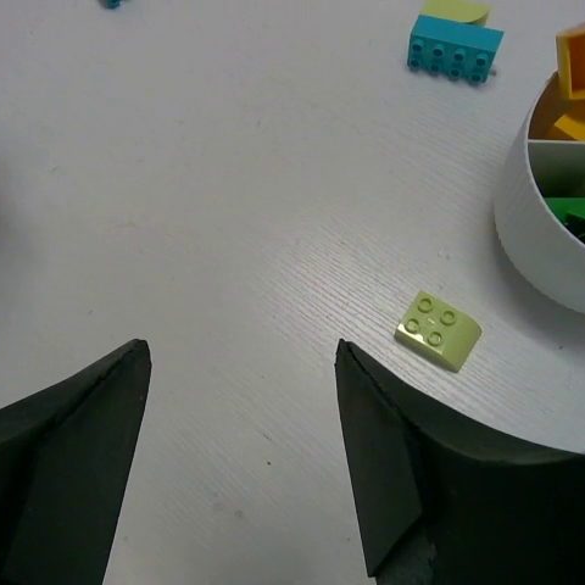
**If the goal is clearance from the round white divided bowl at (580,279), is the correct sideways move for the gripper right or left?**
left

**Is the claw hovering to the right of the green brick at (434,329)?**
no

